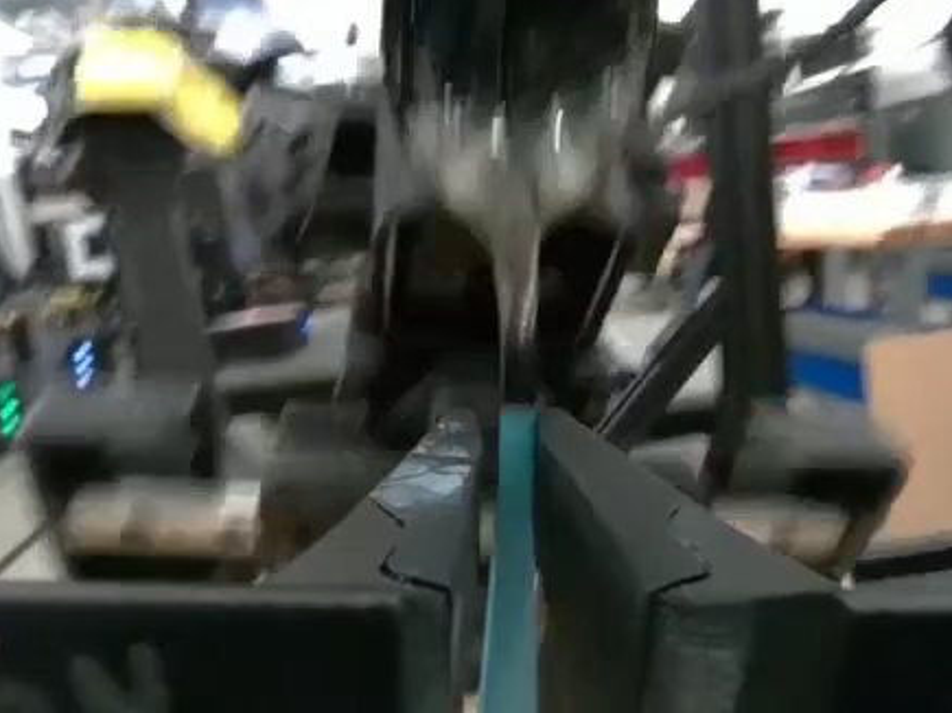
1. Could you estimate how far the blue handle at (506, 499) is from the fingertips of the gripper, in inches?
0.4 inches
